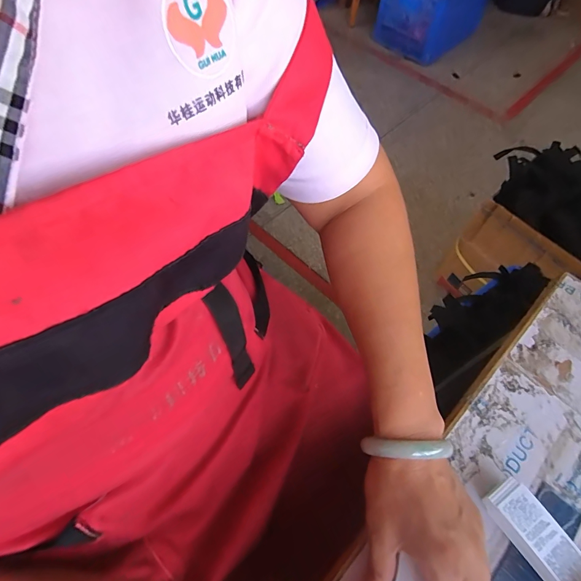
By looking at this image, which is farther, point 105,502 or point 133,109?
point 105,502

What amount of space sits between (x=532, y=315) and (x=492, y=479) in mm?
193

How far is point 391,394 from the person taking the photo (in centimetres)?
25.7

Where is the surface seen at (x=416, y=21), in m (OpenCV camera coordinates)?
(0.657, -1.386, 1.917)

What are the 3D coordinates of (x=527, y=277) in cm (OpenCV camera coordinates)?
(63.5, -3.1, 91.9)

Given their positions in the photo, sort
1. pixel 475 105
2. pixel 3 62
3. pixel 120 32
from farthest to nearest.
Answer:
1. pixel 475 105
2. pixel 120 32
3. pixel 3 62

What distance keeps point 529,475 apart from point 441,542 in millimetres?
151

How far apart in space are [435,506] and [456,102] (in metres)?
2.13

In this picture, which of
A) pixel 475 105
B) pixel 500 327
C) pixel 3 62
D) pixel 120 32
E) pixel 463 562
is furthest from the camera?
pixel 475 105

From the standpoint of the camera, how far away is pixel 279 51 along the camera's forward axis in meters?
0.21

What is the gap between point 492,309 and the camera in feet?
2.78

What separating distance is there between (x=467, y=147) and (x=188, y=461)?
6.120 feet

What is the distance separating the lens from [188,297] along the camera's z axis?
0.760 ft

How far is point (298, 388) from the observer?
1.213 feet

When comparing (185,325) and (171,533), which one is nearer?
(185,325)

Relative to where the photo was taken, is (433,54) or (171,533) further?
(433,54)

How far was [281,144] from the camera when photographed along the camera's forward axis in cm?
23.7

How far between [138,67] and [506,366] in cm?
39.4

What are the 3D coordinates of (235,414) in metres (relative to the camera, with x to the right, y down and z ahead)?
(-0.050, 0.116, 0.314)

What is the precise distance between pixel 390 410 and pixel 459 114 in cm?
201.5

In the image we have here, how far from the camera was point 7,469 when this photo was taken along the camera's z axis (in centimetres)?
17.6

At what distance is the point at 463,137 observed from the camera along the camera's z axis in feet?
5.70

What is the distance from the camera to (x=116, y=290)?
0.16 meters
